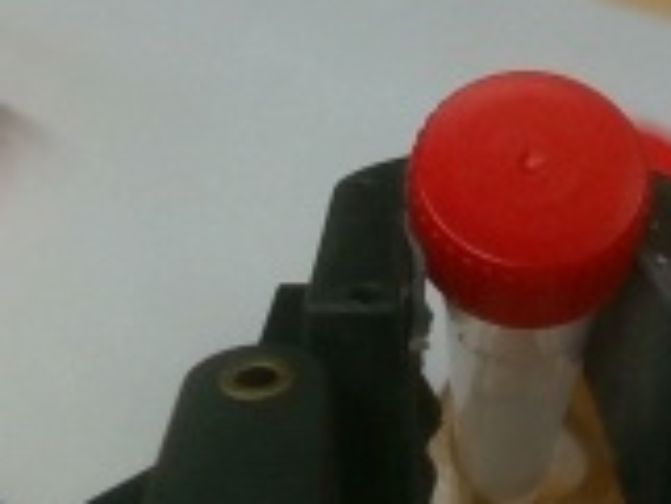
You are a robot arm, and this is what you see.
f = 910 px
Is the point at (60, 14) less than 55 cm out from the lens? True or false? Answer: true
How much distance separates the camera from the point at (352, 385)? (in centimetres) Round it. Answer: approx. 8 cm
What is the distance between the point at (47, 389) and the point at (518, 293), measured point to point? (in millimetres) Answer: approx. 221 mm
